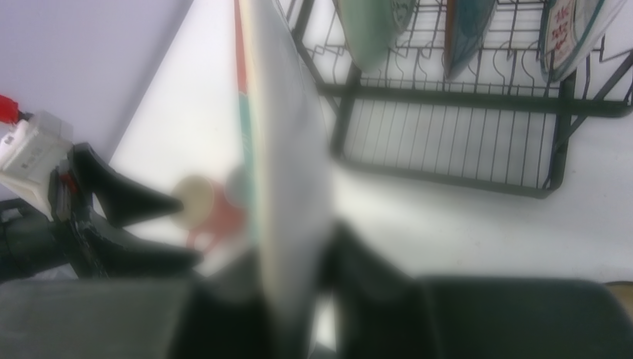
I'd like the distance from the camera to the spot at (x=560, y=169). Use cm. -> 38.2 centimeters
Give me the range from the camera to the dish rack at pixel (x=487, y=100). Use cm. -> 24.4 centimeters
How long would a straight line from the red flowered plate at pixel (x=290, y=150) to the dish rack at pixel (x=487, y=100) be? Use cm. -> 21.1 centimeters
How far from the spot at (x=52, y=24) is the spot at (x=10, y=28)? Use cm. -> 5.8 centimeters
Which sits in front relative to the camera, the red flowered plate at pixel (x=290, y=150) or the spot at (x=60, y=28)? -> the red flowered plate at pixel (x=290, y=150)
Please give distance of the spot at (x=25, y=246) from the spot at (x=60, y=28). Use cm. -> 50.1 centimeters
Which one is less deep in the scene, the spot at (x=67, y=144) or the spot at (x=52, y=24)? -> the spot at (x=67, y=144)
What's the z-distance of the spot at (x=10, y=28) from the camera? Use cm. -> 52.8 centimeters
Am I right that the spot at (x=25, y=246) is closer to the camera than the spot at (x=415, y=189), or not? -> yes
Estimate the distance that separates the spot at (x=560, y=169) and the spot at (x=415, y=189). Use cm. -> 17.5 centimeters
